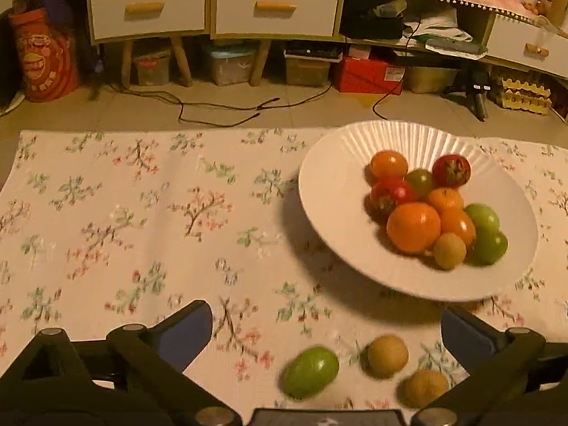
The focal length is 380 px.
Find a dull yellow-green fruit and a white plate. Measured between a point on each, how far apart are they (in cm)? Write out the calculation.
Dull yellow-green fruit: pixel (387, 355), depth ~ 22.6 cm
White plate: pixel (333, 185), depth ~ 32.2 cm
Offset across the image ~ 11.9 cm
Depth offset = 32.2 - 22.6 = 9.6 cm
Total distance = sqrt(offset across the image**2 + depth offset**2) = sqrt(11.9**2 + 9.6**2) = 15.3 cm
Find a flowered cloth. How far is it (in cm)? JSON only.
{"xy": [103, 231], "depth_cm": 27.9}
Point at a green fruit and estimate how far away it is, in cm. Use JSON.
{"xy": [314, 368], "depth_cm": 21.1}
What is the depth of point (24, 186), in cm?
29.7
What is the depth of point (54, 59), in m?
0.947
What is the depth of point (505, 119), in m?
1.302
